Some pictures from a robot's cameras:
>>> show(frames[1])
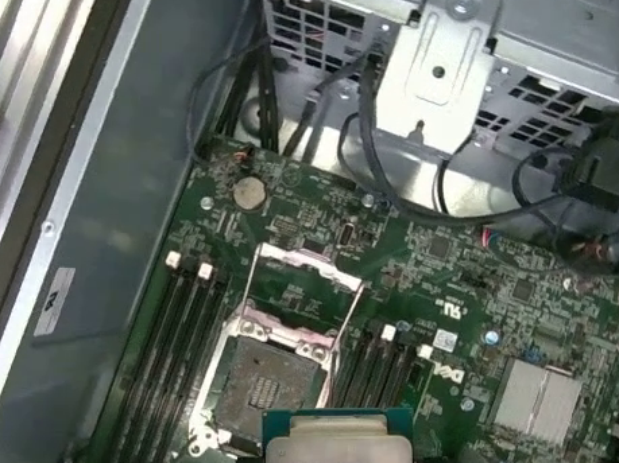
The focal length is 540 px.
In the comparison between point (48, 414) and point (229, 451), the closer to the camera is point (48, 414).
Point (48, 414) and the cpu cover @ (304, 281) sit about 16cm from each other.
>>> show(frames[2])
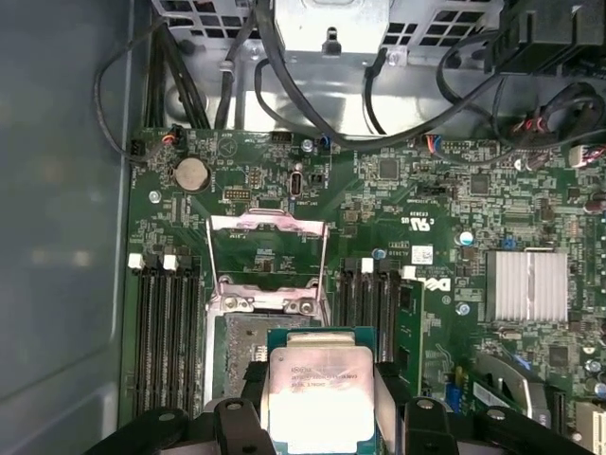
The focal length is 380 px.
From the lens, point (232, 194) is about 24cm away.
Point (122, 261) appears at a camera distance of 23cm.
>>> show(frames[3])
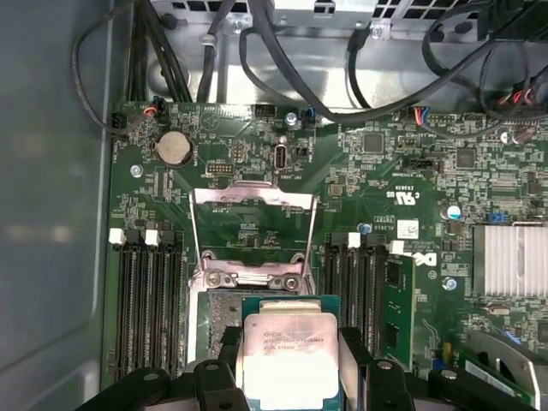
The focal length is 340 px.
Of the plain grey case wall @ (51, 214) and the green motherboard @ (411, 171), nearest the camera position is the plain grey case wall.
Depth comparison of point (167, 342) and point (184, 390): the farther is point (167, 342).
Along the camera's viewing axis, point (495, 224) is 21cm out.
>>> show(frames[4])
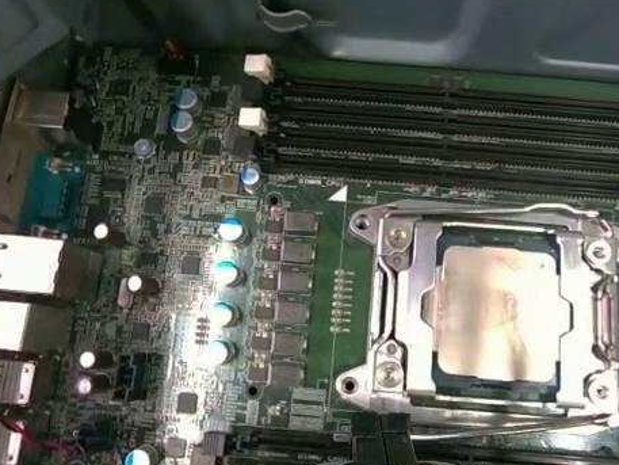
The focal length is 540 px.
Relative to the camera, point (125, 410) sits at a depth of 18cm.
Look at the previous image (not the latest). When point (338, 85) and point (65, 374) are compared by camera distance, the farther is point (338, 85).
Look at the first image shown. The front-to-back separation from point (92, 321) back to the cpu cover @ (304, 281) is 6cm.
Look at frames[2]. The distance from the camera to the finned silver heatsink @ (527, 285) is 22cm.
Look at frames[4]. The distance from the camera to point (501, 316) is 17cm.
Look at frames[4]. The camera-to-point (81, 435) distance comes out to 17cm.
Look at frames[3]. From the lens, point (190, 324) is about 20cm away.
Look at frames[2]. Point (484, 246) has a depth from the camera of 23cm.
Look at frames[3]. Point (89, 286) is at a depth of 19cm.
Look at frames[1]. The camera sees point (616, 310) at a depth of 33cm.
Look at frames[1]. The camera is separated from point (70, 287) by 23cm.
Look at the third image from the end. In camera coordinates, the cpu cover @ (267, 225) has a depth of 23cm.
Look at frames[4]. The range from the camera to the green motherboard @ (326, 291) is 19cm.
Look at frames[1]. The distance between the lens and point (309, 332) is 32cm.
